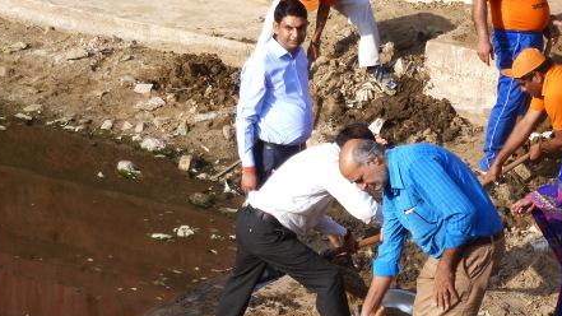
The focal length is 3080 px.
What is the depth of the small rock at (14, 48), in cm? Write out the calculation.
Opposite edges: (2, 50), (27, 44)
Actual size: about 16.1 cm
Size in pixels = sqrt((27 - 2)^2 + (50 - 44)^2) = 26 px
Depth = focal length * actual size / size in pixels = 3080 * 16.1 / 26 = 1907.2 cm
